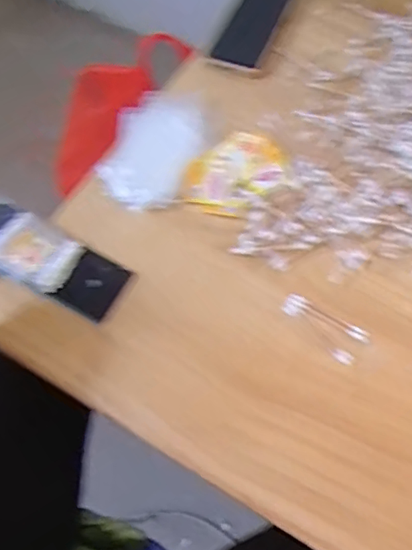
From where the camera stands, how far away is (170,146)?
55.2 cm

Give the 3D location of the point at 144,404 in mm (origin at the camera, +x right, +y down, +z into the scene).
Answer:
(-51, 108, 478)

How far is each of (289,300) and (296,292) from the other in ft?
0.039

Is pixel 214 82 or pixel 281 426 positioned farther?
pixel 214 82

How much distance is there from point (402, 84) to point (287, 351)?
0.325 m

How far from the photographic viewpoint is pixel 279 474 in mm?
452

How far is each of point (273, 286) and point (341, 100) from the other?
9.51 inches

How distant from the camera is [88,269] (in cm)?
53.0

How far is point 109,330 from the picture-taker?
0.511m

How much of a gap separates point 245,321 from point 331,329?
7.7 cm

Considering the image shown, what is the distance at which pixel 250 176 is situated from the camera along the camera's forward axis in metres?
0.545

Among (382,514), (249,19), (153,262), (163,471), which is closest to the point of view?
(382,514)

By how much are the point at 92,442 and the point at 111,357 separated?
414 millimetres

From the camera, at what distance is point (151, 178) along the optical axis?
54.7 cm

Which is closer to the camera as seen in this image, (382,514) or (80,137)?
(382,514)

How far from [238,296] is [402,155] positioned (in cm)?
22.1

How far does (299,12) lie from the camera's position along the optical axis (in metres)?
0.645

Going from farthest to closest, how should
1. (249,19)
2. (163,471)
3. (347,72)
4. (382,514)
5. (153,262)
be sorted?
(163,471) > (249,19) > (347,72) > (153,262) > (382,514)

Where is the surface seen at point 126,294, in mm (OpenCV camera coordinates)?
(-73, 16, 518)

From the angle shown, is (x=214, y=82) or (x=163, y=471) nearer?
(x=214, y=82)

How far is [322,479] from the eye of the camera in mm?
448

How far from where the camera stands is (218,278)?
0.509 meters

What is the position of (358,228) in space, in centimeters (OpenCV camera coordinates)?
(14.8, -4.5, 50.8)
